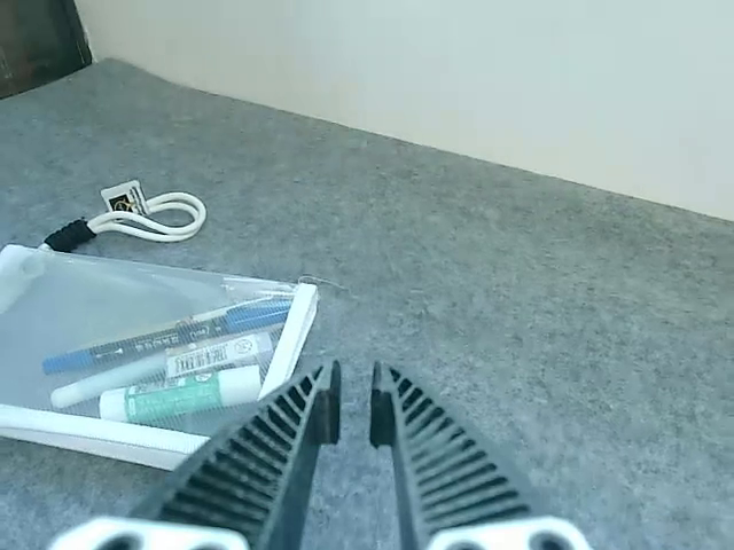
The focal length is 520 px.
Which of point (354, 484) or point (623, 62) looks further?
point (623, 62)

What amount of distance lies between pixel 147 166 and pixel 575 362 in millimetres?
411

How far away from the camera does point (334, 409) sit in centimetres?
12.0

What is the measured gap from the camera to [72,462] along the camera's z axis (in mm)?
264

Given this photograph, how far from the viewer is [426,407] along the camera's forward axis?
4.29 inches

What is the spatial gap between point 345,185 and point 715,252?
30.2 cm

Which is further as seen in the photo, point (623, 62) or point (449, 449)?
point (623, 62)

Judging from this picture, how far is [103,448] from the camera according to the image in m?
0.256

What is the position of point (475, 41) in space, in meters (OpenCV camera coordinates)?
(0.081, -0.200, 0.444)

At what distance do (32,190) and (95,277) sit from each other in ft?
0.512

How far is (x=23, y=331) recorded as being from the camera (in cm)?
33.0

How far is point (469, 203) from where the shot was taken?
17.51 inches

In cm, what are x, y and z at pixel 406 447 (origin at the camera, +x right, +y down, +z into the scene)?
(0.5, 3.3, 9.8)

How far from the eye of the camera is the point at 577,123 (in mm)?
446

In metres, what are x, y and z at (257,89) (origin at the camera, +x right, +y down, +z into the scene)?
(-0.139, -0.210, 0.585)

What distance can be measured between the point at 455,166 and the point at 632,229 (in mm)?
165

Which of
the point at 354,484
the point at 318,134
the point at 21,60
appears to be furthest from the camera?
the point at 21,60

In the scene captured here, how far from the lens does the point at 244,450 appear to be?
3.77 inches

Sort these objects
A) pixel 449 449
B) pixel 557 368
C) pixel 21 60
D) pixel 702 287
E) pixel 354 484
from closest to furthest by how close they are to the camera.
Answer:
pixel 449 449 → pixel 354 484 → pixel 557 368 → pixel 702 287 → pixel 21 60

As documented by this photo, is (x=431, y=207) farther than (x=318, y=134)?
No

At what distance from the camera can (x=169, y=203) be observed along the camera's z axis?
43.9cm

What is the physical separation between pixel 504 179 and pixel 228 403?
12.57 inches

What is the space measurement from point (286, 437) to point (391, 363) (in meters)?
0.212
